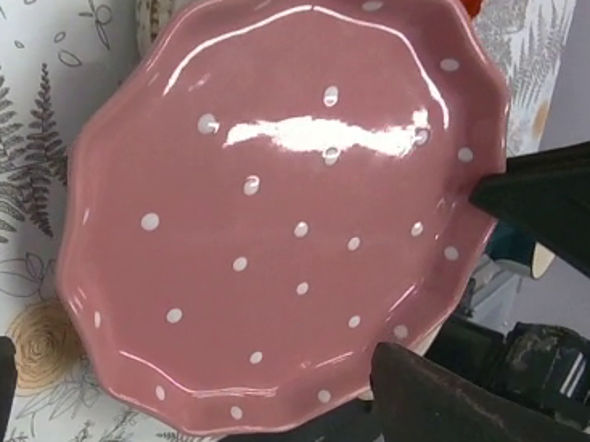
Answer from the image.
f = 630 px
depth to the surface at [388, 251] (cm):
29.0
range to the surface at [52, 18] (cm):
20.3
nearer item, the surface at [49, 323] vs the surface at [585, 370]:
surface at [49, 323]
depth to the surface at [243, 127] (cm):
22.6
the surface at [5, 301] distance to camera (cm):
21.3
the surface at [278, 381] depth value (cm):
28.4
